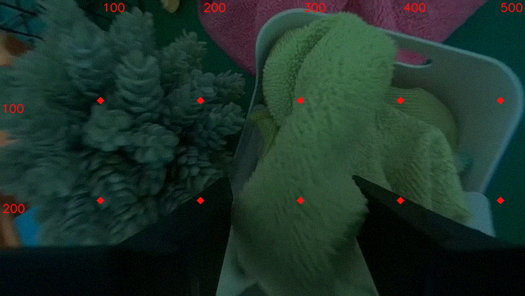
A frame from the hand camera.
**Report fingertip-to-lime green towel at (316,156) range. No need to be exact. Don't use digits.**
Three centimetres

